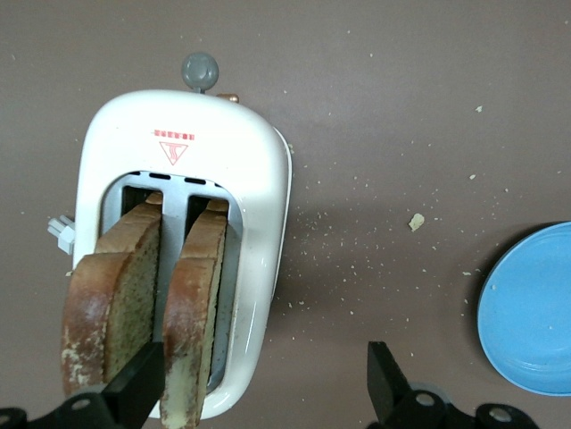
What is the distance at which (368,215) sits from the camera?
37.2 cm

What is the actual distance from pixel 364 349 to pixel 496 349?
14.6 cm

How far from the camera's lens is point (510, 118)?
13.92 inches

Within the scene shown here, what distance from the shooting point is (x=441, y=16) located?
1.111 feet

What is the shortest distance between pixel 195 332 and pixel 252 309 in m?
0.072

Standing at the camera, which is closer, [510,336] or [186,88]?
[186,88]

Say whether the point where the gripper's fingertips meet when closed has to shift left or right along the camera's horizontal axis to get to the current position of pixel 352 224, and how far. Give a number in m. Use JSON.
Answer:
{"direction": "right", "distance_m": 0.080}

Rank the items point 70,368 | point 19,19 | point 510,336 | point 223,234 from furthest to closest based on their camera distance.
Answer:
point 510,336, point 19,19, point 223,234, point 70,368

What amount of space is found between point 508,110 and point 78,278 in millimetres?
402

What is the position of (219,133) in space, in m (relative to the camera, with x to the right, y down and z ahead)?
(-0.040, -0.050, 0.202)

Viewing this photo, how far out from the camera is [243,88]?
13.85 inches

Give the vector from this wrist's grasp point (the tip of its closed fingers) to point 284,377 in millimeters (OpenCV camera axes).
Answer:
(5, 125, 242)

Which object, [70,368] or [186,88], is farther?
[186,88]

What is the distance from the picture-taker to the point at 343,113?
0.355m

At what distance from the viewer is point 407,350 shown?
1.306 ft

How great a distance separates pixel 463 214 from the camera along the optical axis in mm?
371

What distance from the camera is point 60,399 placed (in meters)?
0.413

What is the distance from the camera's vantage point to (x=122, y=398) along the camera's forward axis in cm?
11.4

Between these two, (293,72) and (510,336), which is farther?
(510,336)

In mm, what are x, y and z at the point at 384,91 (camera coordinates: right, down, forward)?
(97, -129, 351)

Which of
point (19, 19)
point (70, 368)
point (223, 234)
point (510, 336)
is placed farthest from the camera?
point (510, 336)

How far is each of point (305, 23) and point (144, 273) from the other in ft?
0.934

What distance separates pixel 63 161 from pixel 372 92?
332 mm

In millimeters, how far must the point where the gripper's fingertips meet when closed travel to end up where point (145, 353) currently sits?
55

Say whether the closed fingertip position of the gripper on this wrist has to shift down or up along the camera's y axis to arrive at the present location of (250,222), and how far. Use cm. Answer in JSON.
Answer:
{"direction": "up", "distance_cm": 6.0}

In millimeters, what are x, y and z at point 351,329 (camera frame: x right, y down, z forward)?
(71, 126, 395)

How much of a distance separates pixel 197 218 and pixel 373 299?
0.826ft
